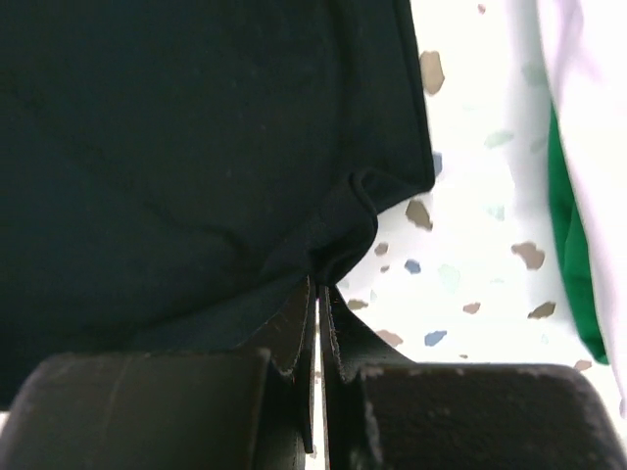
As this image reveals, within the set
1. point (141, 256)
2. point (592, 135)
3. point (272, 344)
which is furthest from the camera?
point (141, 256)

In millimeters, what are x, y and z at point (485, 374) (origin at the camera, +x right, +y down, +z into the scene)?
(14, 11, 33)

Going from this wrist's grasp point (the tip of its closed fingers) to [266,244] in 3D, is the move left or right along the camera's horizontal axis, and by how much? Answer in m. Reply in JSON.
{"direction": "left", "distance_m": 0.031}

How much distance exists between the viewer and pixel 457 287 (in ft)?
0.716

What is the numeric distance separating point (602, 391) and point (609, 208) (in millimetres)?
143

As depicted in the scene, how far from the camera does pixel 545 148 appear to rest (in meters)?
0.184

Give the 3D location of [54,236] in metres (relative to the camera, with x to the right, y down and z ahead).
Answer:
(-0.177, -0.003, 0.252)

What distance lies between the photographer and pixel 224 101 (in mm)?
202

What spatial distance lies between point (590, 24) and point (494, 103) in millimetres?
66

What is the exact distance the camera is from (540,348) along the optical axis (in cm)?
22.3

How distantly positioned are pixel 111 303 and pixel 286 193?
0.492 feet

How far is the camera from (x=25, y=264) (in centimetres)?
26.3

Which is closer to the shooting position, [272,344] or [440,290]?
[272,344]

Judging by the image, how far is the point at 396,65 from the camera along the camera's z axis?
182mm

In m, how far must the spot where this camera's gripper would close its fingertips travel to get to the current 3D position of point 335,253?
0.021

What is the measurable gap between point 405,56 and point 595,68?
0.267 ft

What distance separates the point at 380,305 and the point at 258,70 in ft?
0.481

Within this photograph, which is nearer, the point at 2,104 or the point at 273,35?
the point at 273,35

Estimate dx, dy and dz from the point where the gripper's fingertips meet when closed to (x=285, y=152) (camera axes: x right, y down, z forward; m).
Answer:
(-0.018, -0.065, 0.057)

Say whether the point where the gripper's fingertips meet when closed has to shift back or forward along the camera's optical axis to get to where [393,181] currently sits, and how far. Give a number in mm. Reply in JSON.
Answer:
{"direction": "forward", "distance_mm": 43}

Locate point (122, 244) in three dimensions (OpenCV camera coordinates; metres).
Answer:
(-0.126, 0.002, 0.244)

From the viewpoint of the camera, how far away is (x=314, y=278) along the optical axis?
0.143m

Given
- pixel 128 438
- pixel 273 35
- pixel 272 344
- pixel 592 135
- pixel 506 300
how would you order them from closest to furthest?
1. pixel 128 438
2. pixel 272 344
3. pixel 592 135
4. pixel 273 35
5. pixel 506 300

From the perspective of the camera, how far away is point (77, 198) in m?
0.239

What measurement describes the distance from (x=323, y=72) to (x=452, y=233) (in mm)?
107

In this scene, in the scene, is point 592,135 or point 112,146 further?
point 112,146

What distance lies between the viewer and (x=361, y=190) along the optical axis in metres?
0.180
